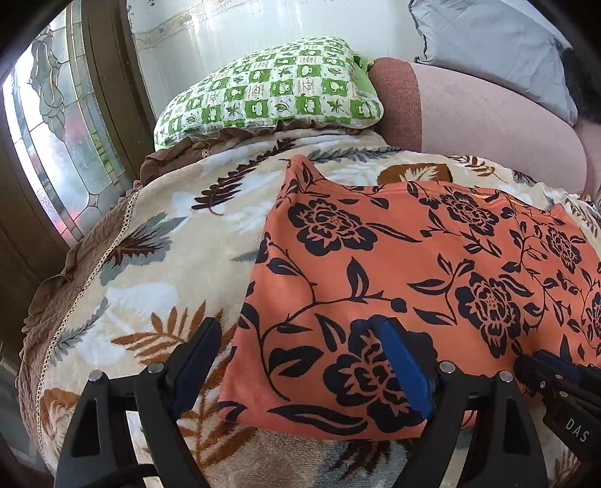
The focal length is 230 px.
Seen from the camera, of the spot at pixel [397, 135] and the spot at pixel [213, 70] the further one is the spot at pixel [213, 70].
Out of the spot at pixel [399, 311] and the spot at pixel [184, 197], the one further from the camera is the spot at pixel [184, 197].
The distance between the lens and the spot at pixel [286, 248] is 16.6 cm.
